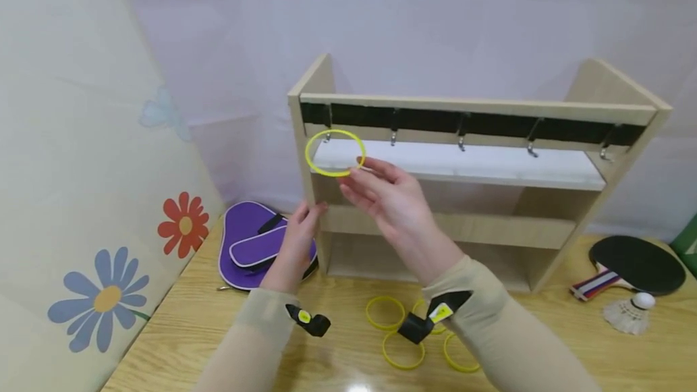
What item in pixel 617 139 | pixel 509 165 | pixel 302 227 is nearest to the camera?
pixel 617 139

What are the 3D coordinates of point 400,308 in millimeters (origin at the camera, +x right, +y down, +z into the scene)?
(93, 221, 576)

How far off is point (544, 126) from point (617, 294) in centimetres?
43.5

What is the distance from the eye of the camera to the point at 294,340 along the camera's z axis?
529 mm

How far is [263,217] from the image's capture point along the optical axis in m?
0.758

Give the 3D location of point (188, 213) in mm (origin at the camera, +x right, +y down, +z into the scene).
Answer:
(-327, 39, 678)

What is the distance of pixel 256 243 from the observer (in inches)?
26.29

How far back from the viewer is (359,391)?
46.7 centimetres

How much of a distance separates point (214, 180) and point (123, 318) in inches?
12.95

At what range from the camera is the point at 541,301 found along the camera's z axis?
581 millimetres

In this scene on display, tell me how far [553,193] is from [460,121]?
0.386 m

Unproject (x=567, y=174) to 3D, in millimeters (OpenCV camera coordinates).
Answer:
(289, -31, 428)

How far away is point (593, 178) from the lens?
416 mm

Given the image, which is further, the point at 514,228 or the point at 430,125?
the point at 514,228

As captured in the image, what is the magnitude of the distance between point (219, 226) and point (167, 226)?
0.145 m

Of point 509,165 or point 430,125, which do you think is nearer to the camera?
point 430,125

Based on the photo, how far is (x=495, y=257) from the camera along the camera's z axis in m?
0.673

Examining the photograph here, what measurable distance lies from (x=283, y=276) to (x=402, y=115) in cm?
28.3

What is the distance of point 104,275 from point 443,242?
488 mm

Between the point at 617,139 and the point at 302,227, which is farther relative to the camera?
the point at 302,227

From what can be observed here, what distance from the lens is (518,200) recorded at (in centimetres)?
68.3

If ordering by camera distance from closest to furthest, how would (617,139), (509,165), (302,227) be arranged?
(617,139)
(509,165)
(302,227)

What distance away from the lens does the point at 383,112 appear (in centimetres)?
38.8
